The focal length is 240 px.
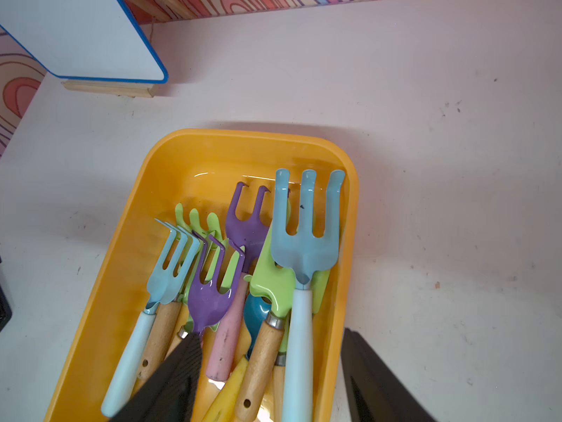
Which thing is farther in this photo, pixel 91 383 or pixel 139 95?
pixel 139 95

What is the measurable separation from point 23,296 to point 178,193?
11.04 inches

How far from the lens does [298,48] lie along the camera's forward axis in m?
0.382

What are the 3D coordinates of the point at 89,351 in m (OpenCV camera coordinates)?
(-0.203, 0.138, 0.244)

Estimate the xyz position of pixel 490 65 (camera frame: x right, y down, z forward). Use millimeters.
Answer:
(267, -172, 306)

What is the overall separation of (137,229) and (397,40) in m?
0.430

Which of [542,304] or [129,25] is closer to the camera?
[542,304]

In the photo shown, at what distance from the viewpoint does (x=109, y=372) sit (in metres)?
0.264

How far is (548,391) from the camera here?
0.670 ft

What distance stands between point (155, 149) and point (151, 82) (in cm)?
15.1

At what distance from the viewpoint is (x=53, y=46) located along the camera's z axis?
357 mm

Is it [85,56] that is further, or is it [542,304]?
[85,56]

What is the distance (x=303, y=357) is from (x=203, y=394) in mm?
140

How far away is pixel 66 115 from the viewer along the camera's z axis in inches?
17.80

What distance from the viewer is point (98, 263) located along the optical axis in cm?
33.3

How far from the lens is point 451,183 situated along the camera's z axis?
27.0 centimetres

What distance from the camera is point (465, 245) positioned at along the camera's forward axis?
0.815ft

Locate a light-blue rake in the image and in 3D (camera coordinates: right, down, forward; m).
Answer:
(304,234), at (0.022, 0.021, 0.232)
